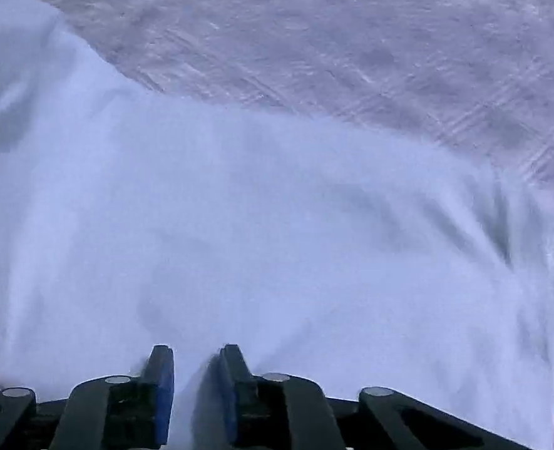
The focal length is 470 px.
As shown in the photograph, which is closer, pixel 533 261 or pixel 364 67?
pixel 533 261

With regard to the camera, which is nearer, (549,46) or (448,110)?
(448,110)

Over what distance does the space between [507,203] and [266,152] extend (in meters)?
0.108

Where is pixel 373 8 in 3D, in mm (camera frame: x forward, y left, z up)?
(319, -78, 163)

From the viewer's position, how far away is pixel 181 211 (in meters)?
0.173

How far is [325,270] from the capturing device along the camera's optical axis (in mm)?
163

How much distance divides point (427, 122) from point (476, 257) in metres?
0.090

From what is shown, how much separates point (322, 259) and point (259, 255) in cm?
2.3

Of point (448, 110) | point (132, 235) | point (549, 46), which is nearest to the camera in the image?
point (132, 235)

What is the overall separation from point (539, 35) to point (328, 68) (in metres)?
0.184

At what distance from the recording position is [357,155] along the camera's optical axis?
19.2cm

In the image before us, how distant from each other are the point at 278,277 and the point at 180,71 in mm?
176

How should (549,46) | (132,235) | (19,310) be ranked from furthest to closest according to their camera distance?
1. (549,46)
2. (132,235)
3. (19,310)

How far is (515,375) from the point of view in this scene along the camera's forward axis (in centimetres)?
14.1

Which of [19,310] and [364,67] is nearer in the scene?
[19,310]

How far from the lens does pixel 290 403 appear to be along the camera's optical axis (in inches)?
3.27

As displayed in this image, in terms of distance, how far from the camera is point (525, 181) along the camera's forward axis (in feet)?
0.645

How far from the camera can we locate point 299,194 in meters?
0.181

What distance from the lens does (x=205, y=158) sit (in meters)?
0.189

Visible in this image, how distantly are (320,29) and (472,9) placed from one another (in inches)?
5.32

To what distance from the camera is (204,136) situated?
0.641ft

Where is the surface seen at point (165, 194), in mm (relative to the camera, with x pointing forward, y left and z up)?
(177, 43, 12)

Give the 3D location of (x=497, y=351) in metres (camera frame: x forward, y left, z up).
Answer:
(0.147, -0.080, -0.043)
